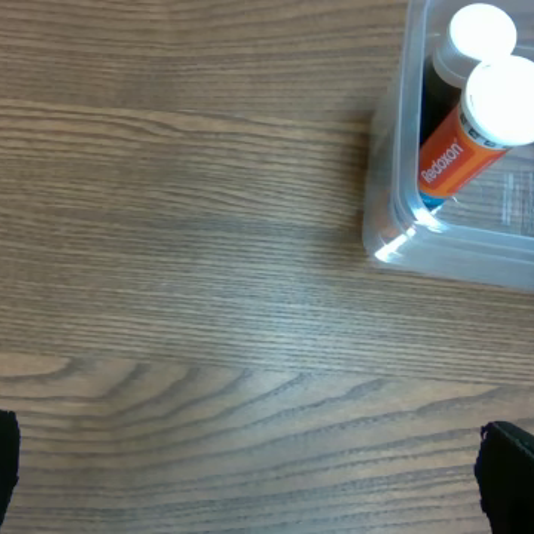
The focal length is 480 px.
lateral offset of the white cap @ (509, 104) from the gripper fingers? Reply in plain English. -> Roughly 9.4 centimeters right.
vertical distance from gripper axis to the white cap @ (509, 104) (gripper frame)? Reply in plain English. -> Roughly 5.0 centimeters up.
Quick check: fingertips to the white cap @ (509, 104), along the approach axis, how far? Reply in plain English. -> 10.9 centimeters more.
